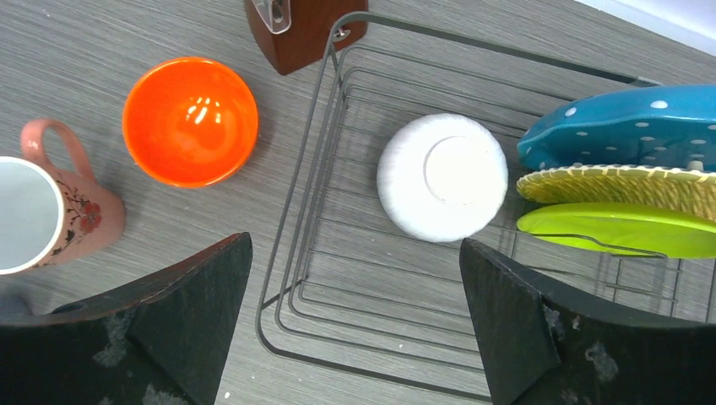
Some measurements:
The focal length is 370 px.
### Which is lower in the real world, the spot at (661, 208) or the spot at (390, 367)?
the spot at (390, 367)

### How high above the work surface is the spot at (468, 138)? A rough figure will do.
9 cm

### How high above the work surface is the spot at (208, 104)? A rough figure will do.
3 cm

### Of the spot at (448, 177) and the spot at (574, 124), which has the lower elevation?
the spot at (448, 177)

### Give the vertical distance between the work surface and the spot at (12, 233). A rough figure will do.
6 cm

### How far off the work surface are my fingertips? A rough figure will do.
22 cm

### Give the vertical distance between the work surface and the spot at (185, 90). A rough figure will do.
4 cm

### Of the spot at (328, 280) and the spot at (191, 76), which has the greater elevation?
the spot at (191, 76)

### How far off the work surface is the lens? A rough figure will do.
37 cm

